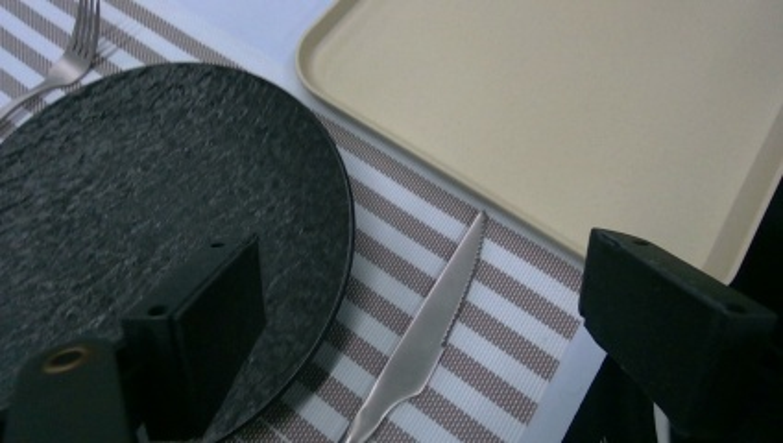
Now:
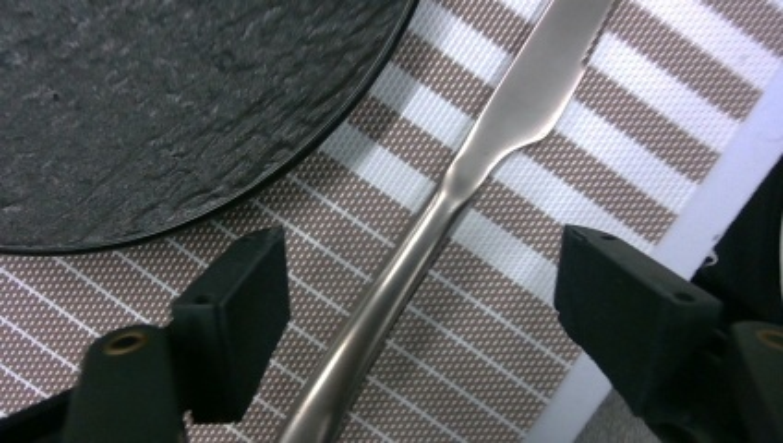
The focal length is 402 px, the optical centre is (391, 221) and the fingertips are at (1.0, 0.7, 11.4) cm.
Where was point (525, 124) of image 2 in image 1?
[407, 384]
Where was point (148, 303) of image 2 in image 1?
out of view
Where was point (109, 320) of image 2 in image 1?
out of view
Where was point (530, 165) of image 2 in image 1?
[413, 410]
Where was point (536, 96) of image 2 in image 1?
[414, 365]
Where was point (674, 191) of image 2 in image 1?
[511, 430]
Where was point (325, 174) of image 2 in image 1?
[280, 414]
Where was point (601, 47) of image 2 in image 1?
[455, 331]
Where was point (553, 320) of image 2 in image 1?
out of view
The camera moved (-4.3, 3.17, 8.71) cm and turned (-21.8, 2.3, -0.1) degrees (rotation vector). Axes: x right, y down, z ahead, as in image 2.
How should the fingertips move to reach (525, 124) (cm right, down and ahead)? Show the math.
In image 1: (407, 384)
Lens distortion: small
Corrected for the turn = (407, 384) rotated by (21.8, -2.3, 0.1) degrees = (390, 223)
Parallax in x = 390 − 525 = -135 px
Pixels from centre = 390 − 391 = -1 px
Depth = (focal length × move right − pixels from centre × move ahead) / parallax = (402 × (-4.3) − (-1) × 8.71) / (-135) = (-1728.6 − (-8.71)) / (-135) = -1719.89 / (-135) = 12.7 cm
Right of the camera = (x − centre x) × depth / focal length = (525 − 391) × 12.7 / 402 = 4.2 cm
Down from the camera = (y − centre y) × depth / focal length = (124 − 221) × 12.7 / 402 = -3.1 cm
Offset = (right, down, depth) − fingertips = (4.2, -3.1, 12.7) − (1.0, 0.7, 11.4) = (3.2, -3.8, 1.3) cm
Between the fingers? no
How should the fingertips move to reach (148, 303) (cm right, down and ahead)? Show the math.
In image 1: out of view, so can't triangulate
Depth ≈ 13.0 cm
Right of the camera = (x − centre x) × depth / focal length = (148 − 391) × 13.0 / 402 = -7.9 cm
Down from the camera = (y − centre y) × depth / focal length = (303 − 221) × 13.0 / 402 = 2.7 cm
Offset = (right, down, depth) − fingertips = (-7.9, 2.7, 13.0) − (1.0, 0.7, 11.4) = (-8.9, 2.0, 1.6) cm
Between the fingers? no
